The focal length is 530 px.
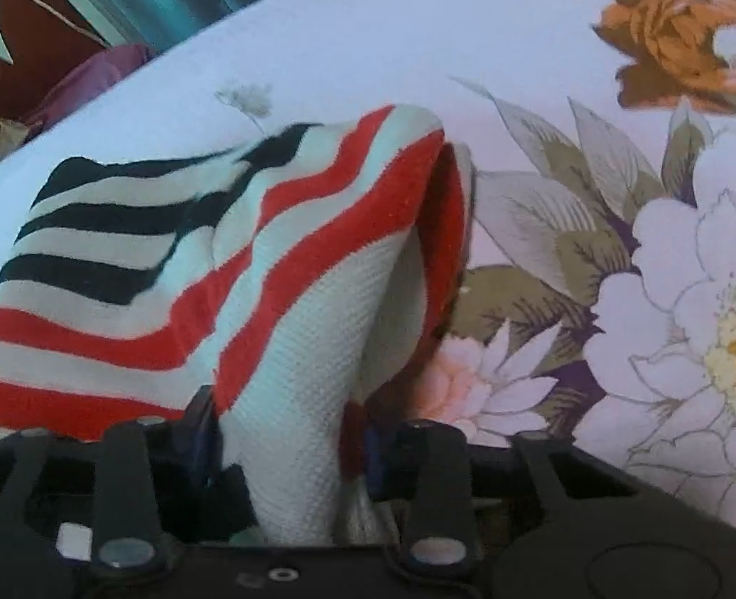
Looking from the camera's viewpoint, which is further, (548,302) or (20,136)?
(20,136)

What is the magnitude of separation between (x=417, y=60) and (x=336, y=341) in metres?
0.186

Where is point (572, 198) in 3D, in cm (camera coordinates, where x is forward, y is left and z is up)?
(17.3, -7.2, 3.4)

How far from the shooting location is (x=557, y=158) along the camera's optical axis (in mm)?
182

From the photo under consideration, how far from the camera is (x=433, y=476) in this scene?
8.0cm

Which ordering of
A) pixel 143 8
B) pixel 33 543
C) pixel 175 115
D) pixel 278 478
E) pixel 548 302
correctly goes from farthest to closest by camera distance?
pixel 143 8
pixel 175 115
pixel 548 302
pixel 278 478
pixel 33 543

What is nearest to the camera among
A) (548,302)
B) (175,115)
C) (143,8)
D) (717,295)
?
(717,295)

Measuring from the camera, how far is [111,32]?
4.290 ft

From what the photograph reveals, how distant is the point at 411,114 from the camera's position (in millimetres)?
158

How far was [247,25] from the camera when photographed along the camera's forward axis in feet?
1.149

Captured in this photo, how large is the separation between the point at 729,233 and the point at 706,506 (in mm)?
82

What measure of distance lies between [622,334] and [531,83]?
118 millimetres

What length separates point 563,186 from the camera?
0.579ft

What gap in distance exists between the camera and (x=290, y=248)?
0.126 m

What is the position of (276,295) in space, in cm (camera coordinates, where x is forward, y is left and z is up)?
(11.8, 2.0, 0.1)

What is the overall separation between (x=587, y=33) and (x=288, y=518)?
0.737ft

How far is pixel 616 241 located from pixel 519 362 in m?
0.051

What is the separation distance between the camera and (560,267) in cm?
16.4

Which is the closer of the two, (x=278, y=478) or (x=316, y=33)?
(x=278, y=478)

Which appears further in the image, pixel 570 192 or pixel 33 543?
pixel 570 192

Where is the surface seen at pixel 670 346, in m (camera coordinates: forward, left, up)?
(0.135, -0.088, -0.014)

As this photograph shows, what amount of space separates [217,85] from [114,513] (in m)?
0.318

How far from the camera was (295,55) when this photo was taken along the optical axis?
296mm
